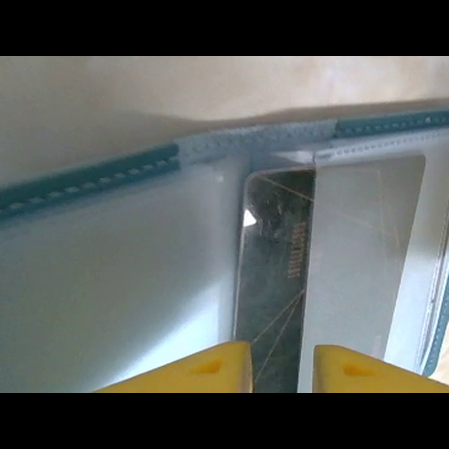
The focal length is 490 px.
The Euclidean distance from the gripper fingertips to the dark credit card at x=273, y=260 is 1in.
